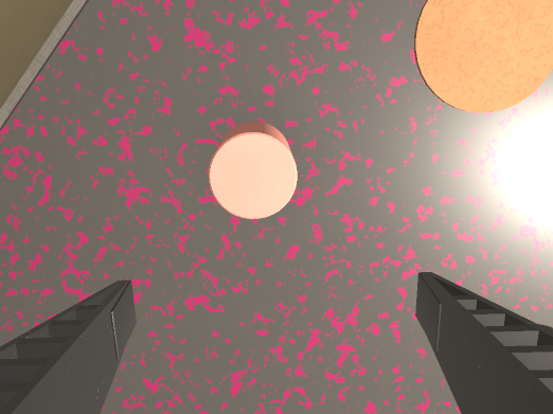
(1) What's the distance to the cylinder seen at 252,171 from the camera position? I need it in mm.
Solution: Approx. 267 millimeters
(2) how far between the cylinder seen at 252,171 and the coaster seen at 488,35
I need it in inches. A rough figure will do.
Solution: Approx. 7 inches
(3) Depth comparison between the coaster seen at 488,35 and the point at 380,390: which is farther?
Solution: The point at 380,390
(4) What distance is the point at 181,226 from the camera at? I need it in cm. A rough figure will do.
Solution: Approx. 34 centimeters
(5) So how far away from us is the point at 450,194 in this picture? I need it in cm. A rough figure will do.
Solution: Approx. 34 centimeters
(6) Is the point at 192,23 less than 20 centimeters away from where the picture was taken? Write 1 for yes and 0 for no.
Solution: 0
